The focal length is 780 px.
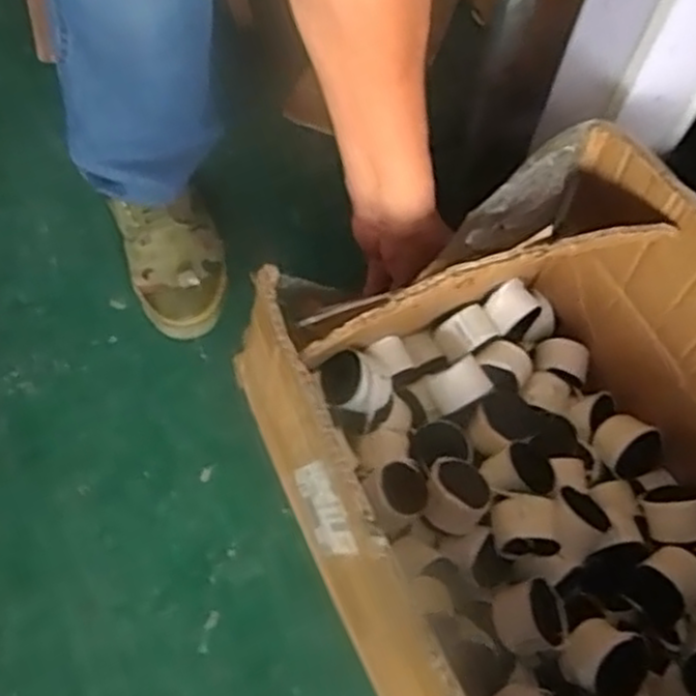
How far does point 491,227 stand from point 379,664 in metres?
0.304

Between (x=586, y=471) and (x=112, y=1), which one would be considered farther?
(x=586, y=471)

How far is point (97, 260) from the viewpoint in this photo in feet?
3.074

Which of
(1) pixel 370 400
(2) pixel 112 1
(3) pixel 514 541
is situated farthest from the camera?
(1) pixel 370 400

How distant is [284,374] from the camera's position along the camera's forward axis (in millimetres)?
488

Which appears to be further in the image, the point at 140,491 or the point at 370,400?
the point at 140,491

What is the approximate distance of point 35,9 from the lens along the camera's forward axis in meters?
0.946

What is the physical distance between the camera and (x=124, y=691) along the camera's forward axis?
0.723 m

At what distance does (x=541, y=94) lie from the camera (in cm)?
82.5

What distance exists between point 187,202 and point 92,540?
1.218 ft

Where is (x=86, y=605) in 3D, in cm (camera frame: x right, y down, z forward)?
(-25.8, 25.4, 75.3)

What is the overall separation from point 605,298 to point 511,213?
194 millimetres

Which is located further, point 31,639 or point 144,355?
point 144,355

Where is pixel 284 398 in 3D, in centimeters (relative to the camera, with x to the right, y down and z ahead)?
(-4.2, 3.3, 50.7)

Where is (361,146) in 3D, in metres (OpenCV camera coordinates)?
(0.009, -0.133, 0.520)

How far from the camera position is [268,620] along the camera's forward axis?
749 mm

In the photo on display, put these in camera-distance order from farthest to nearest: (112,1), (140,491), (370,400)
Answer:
(140,491) → (370,400) → (112,1)

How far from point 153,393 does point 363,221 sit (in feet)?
1.224

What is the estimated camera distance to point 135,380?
85.0 cm

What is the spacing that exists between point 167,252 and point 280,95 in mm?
264

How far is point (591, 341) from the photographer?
743 mm

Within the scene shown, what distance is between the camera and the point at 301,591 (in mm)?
760

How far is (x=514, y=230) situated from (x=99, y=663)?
554 mm
